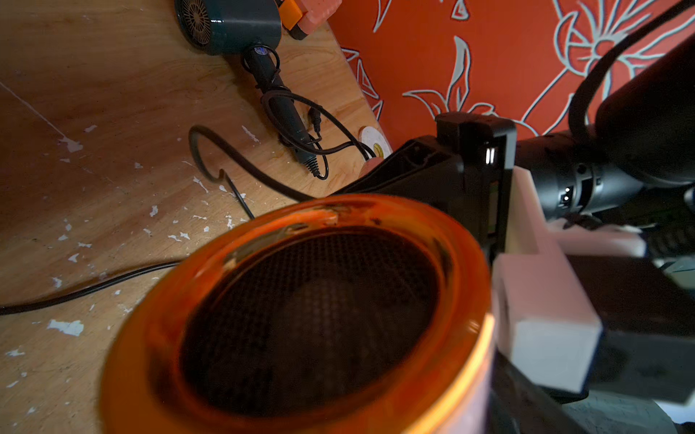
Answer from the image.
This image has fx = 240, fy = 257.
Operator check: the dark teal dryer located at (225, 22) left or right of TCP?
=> Left, as far as I can tell.
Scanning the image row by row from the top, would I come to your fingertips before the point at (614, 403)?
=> Yes.
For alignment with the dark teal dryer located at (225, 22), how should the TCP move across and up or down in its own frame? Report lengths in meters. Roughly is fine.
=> Shift 0.15 m left and 0.14 m up.
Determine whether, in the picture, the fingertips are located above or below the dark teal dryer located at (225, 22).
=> The fingertips appear below the dark teal dryer located at (225, 22) in the picture.
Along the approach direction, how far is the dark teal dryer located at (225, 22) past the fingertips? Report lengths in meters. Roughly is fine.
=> It's 0.29 m.
